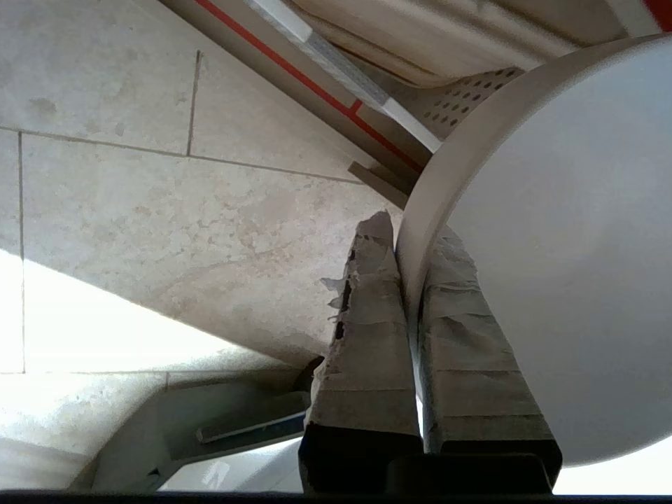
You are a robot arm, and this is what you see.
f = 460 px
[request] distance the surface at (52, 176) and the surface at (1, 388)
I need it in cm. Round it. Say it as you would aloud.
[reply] Thirty-two centimetres
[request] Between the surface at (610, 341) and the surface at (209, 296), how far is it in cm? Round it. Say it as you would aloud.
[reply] Sixty-one centimetres
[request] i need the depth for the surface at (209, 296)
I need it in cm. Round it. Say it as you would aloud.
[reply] Sixty-eight centimetres
